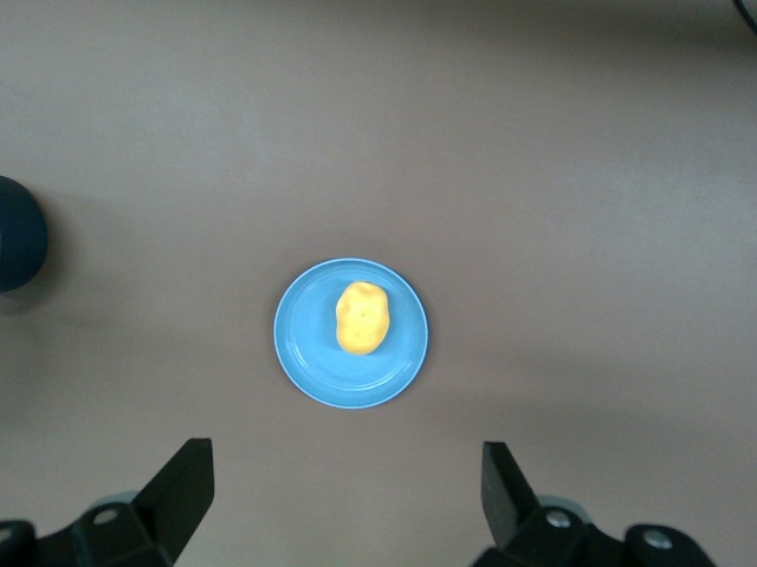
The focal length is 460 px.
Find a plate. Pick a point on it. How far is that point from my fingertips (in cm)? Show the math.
Where the fingertips would meet: pixel (351, 451), depth ~ 16.4 cm
Plate: pixel (340, 378), depth ~ 61.5 cm
Forward = object depth - fingertip depth = 61.5 - 16.4 = 45.1 cm
Right of the fingertips ~ -4.5 cm
Down from the fingertips ~ 6.6 cm
Distance = sqrt(forward**2 + right**2 + down**2) = sqrt(45.1**2 + (-4.5)**2 + 6.6**2) = 45.8 cm
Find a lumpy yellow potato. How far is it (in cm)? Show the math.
Position in the image: (363, 301)
Edge pixels: (363, 281), (363, 353)
Apparent span = 353 - 281 = 72 px
Real span ~ 8.9 cm
Depth = focal length * real span / apparent span = 460 * 8.9 / 72 = 56.9 cm
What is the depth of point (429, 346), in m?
0.61
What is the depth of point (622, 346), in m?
0.60
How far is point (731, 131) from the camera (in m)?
0.56
